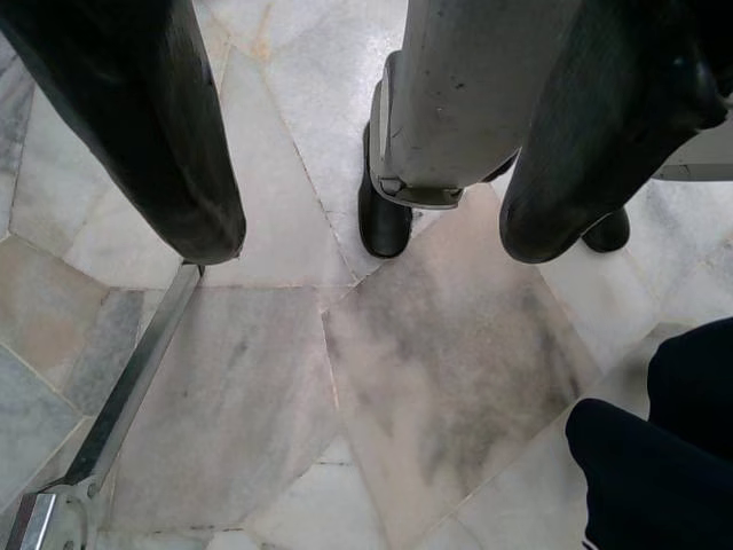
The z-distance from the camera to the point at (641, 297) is 63 cm.
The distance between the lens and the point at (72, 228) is 61 cm.
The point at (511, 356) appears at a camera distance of 62 cm.
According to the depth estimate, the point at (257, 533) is 59 cm from the camera.
